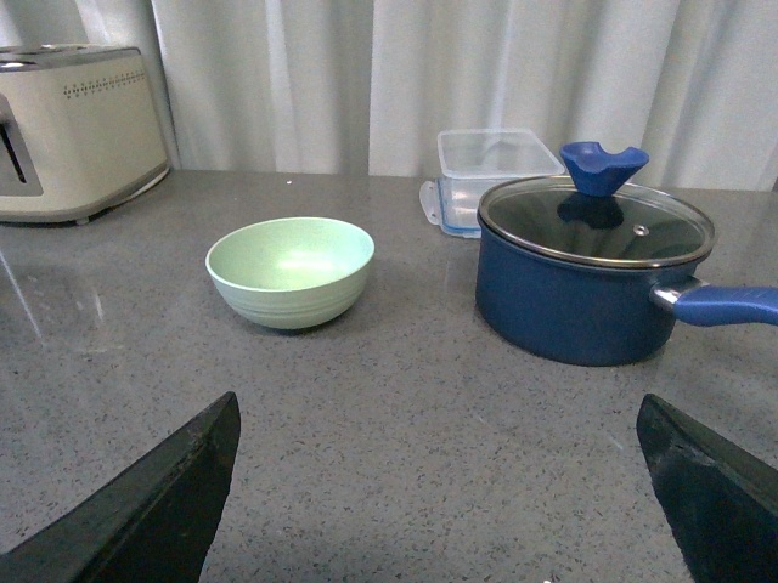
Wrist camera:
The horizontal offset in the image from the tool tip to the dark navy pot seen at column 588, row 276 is 0.118 m to the right.
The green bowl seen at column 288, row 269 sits 0.361 m from the gripper's fingertips.
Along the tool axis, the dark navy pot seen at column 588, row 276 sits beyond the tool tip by 0.197 m.
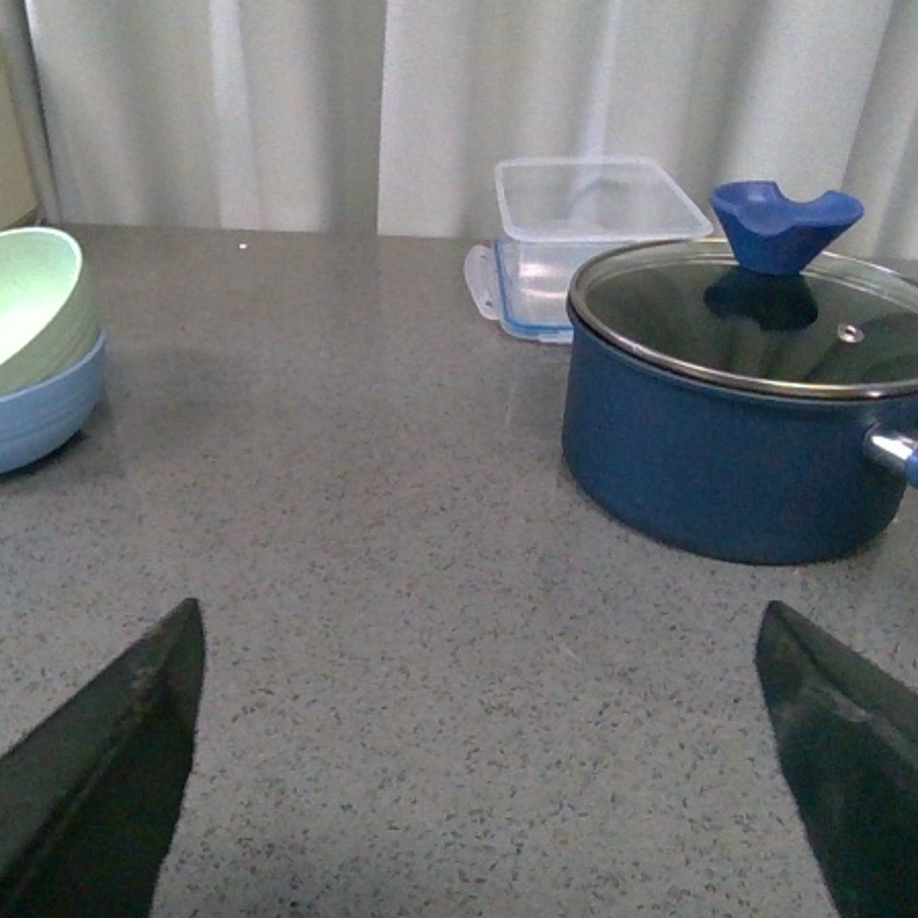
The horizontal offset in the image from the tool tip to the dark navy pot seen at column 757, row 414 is 0.125 m to the right.
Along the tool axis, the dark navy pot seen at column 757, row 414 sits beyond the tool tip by 0.191 m.
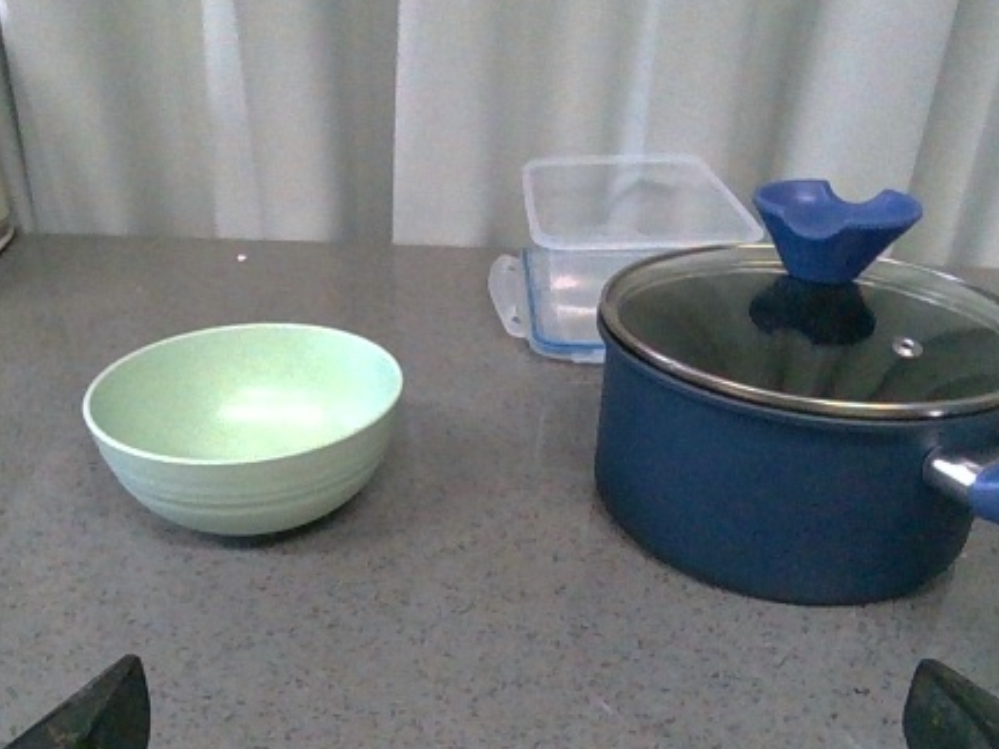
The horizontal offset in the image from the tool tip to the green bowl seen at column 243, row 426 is 0.101 m to the left.
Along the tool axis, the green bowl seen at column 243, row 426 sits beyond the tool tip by 0.321 m.
